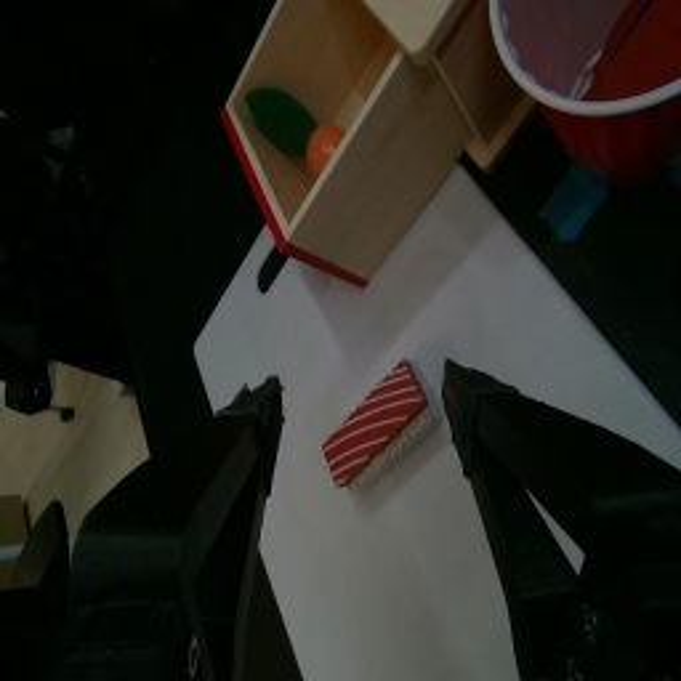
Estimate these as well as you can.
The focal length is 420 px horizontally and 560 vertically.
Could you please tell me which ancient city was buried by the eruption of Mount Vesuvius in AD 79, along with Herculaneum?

Pompeii

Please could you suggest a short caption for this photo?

Gripper poised over a striped block

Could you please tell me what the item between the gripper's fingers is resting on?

It is resting on a white board.

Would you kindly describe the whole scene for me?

Two dark gripper fingers reach over a white board, with a small red-and-white striped block lying between them. Beyond it is an open wooden drawer with a red-edged front, holding a green leaf-shaped item and a round orange one. A red container with a pale rim stands at the upper right, and the surroundings are quite dark.

Say the depth of the spot at pixel (546, 30). Use meters.

about 0.208 m

As seen in the photo, which lies farther from the camera: the spot at pixel (514, 456) or the drawer at (360, 166)?

the drawer at (360, 166)

